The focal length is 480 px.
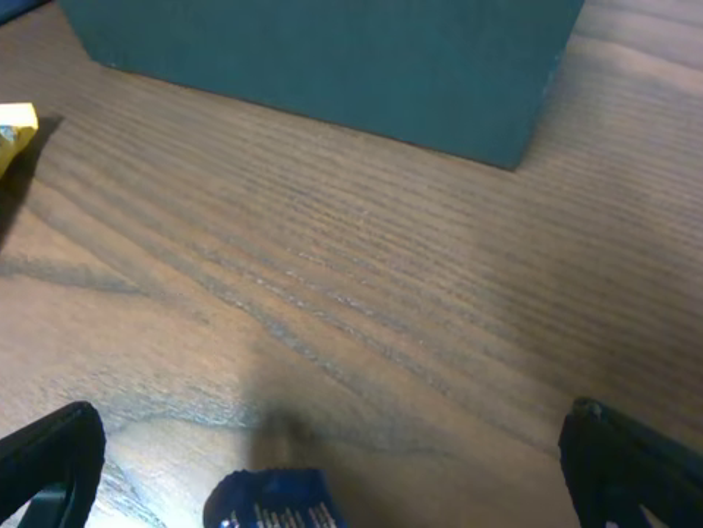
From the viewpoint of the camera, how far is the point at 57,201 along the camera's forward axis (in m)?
0.186

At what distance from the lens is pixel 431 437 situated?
0.470ft

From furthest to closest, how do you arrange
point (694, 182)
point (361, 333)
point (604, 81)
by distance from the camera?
point (604, 81)
point (694, 182)
point (361, 333)

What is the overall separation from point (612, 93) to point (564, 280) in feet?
0.318

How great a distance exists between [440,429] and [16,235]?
0.173 meters

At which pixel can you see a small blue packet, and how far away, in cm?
(281,503), 11.8 cm

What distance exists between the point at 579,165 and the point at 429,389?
0.109m

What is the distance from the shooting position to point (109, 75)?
0.718 feet

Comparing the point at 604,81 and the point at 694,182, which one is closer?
the point at 694,182

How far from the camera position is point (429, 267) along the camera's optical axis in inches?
6.68

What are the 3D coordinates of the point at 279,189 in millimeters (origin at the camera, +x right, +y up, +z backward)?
(-29, 29, -187)

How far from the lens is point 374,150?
0.194 m

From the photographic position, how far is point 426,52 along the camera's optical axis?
0.474ft

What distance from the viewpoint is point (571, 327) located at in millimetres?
159

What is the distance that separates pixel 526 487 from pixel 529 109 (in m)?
0.114

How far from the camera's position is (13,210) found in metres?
0.184

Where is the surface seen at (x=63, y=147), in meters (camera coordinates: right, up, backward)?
(-0.125, 0.051, -0.199)

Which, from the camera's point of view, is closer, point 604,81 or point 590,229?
point 590,229
